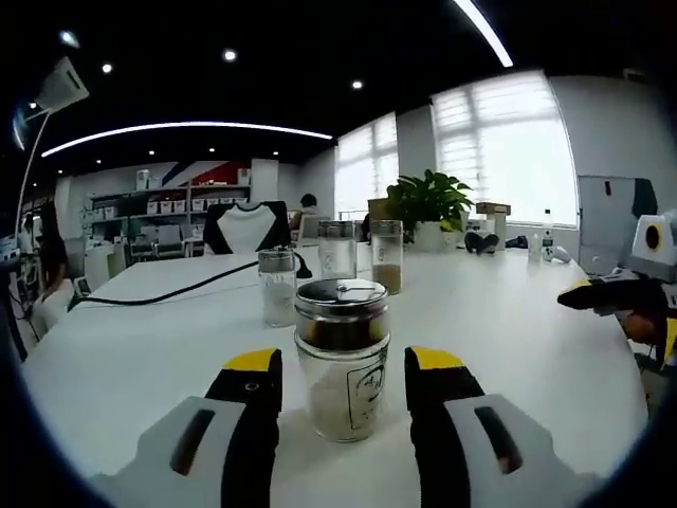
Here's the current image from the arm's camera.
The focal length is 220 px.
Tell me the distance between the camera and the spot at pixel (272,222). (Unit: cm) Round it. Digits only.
108

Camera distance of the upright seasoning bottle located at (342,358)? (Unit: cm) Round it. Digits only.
8

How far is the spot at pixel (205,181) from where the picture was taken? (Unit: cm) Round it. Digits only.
407

